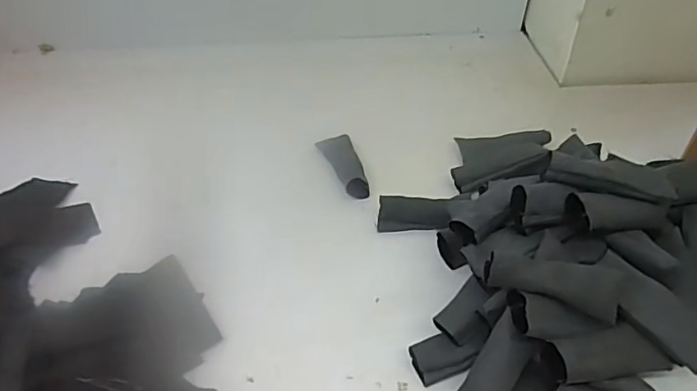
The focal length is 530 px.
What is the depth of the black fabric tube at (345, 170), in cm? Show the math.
Endpoints: (330, 138), (368, 197)
Actual size ~ 8.5 cm
Size in the image = sqrt((368 - 330)**2 + (197 - 138)**2) = 70 px
Distance from the camera = focal length * actual size / size in the image = 530 * 8.5 / 70 = 64.4 cm
